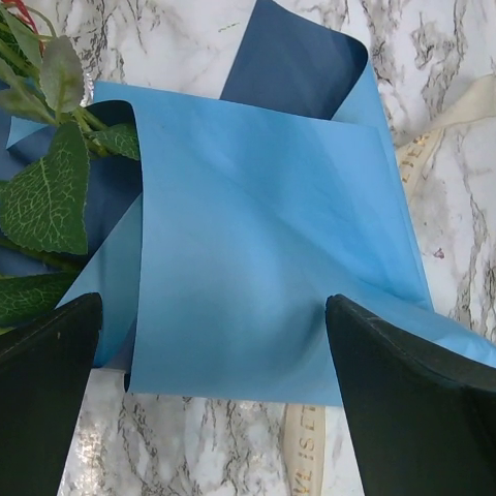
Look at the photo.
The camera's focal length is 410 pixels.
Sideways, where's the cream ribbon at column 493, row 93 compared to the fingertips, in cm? Roughly 17.6cm to the right for the cream ribbon at column 493, row 93.
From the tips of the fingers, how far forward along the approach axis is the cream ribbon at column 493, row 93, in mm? Around 161mm to go.
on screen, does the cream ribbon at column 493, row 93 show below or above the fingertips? In the image, the cream ribbon at column 493, row 93 is above the fingertips.
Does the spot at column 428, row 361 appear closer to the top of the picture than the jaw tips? No.
